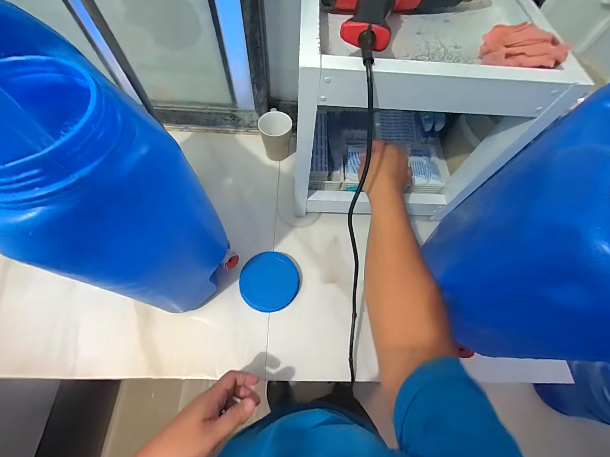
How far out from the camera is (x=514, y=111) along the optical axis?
354 millimetres

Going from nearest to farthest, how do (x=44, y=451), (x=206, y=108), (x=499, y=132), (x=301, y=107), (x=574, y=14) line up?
(x=301, y=107)
(x=499, y=132)
(x=574, y=14)
(x=206, y=108)
(x=44, y=451)

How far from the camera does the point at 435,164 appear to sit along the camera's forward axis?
0.588 meters

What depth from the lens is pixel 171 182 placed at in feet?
0.904

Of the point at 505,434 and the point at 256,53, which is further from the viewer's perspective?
the point at 256,53

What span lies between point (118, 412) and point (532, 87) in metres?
1.729

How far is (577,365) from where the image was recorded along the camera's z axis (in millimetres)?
1012

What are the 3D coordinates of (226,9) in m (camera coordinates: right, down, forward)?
(-0.147, -0.411, 0.484)

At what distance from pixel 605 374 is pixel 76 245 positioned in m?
1.589

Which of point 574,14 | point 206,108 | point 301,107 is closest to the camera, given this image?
point 301,107

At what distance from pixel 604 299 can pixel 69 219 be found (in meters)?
0.444

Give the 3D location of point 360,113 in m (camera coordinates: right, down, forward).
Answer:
(0.135, -0.280, 0.629)

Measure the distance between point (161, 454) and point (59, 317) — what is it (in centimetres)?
38.1

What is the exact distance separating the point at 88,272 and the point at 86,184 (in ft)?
0.395

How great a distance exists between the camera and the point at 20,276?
0.524 meters

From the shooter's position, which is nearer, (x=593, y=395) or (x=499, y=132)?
(x=499, y=132)

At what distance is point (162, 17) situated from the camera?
0.509 meters

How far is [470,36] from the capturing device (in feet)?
1.316

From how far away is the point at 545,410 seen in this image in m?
1.216

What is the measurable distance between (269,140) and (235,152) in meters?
0.107

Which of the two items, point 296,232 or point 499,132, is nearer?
point 499,132

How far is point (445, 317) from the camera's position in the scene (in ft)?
1.017

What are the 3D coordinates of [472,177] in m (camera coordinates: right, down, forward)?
(0.312, -0.095, 0.480)
